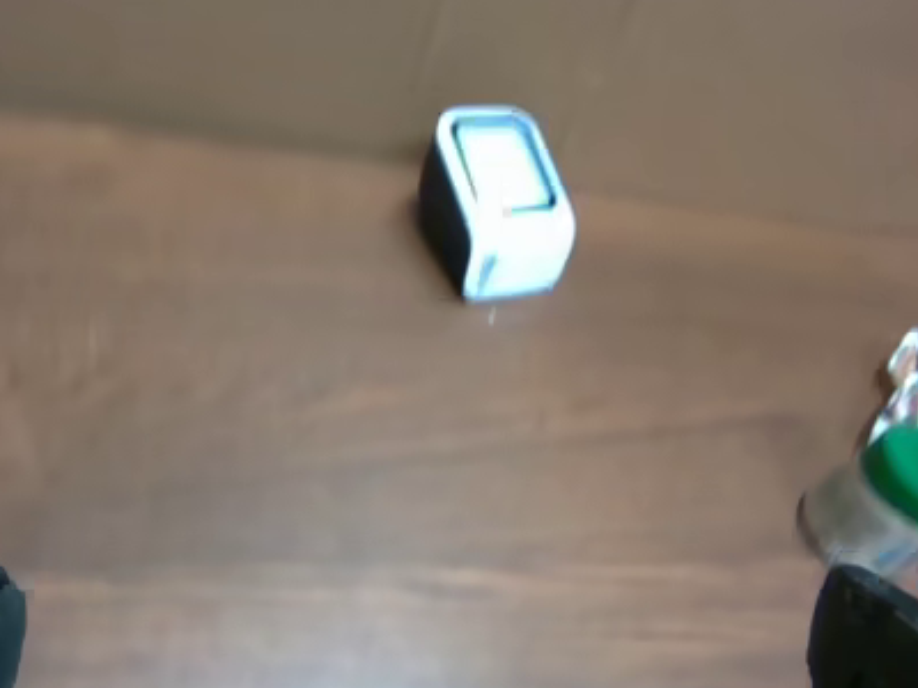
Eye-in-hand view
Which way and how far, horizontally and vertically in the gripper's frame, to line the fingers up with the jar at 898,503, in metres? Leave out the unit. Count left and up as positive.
[-0.283, -0.196]
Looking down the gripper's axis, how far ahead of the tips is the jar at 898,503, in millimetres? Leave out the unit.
271
